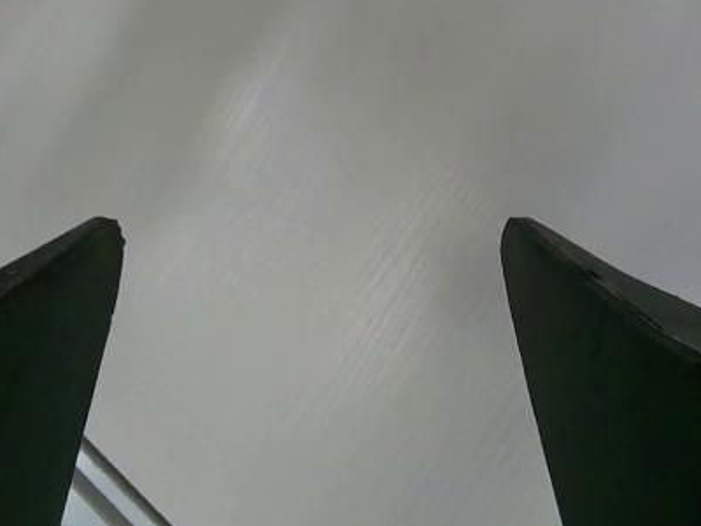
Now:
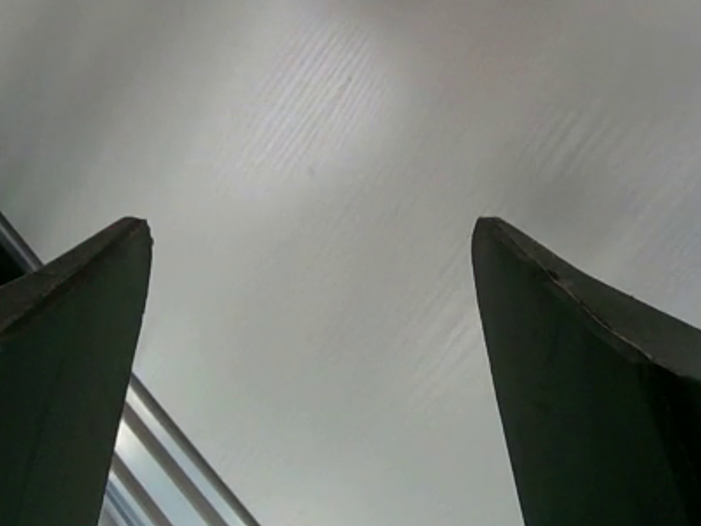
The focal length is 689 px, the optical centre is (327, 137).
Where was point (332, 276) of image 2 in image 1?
[115, 151]
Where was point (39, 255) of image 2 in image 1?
out of view
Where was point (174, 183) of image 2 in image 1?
out of view
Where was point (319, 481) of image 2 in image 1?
hidden
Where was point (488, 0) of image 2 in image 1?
out of view
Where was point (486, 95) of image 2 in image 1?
out of view
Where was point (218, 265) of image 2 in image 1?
[15, 161]
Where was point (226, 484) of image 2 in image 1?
hidden
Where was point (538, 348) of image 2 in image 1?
on the gripper
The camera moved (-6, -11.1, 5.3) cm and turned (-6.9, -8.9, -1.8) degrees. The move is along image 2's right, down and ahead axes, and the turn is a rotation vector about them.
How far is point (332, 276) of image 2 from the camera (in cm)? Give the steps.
Match in image 1: (115, 151)
Lens distortion: small
Without the rotation = (115, 151) rotated by (6.9, 8.9, 1.8) degrees = (228, 64)
Shift in y = 64 - 276 = -212 px
Pixels from centre = 64 - 137 = -73 px
Depth = (focal length × move down - pixels from centre × move ahead) / shift = (689 × (-11.1) - (-73) × 5.3) / (-212) = (-7647.9 - (-386.9)) / (-212) = -7261 / (-212) = 34.2 cm
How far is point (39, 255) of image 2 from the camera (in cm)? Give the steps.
Match in image 1: out of view, so can't triangulate
Depth ≈ 43.7 cm
